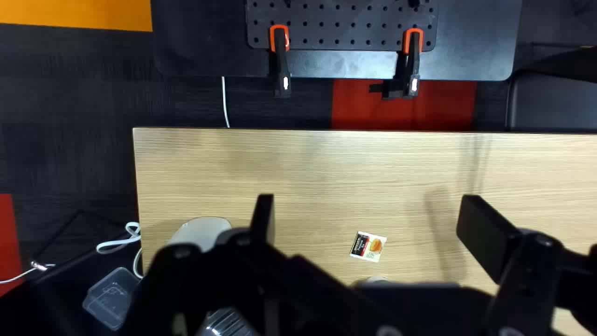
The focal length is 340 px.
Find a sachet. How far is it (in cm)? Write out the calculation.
Position in the image: (368, 246)
Opposite edges: (364, 260), (372, 234)
Span in pixels = √((372 − 364)² + (260 − 234)²) = 27 px
Real span ≈ 5.8 cm
Depth = focal length × real span ÷ span in pixels = 340 × 5.8 ÷ 27 = 73.0 cm
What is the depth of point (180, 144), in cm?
61.8
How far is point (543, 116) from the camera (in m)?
1.366
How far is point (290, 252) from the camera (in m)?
0.695
